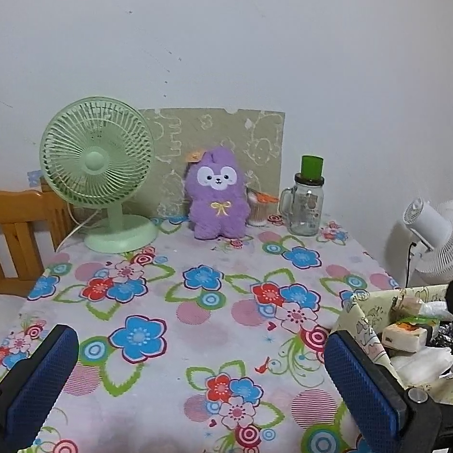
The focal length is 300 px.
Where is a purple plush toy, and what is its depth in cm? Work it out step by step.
Position in the image: (217, 195)
Endpoints: (188, 197), (246, 190)
Size in pixels = √((246 − 188)² + (197 − 190)²) = 58 px
Actual size ≈ 13.6 cm
Distance = focal length × actual size / size in pixels = 300 × 13.6 / 58 = 70.3 cm
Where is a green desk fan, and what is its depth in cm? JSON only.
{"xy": [99, 168], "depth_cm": 49.1}
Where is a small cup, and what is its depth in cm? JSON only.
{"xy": [258, 209], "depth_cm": 71.9}
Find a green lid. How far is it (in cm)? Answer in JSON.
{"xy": [311, 167], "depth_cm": 62.5}
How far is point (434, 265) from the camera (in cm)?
68.4
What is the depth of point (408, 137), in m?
0.725
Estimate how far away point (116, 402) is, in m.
0.304
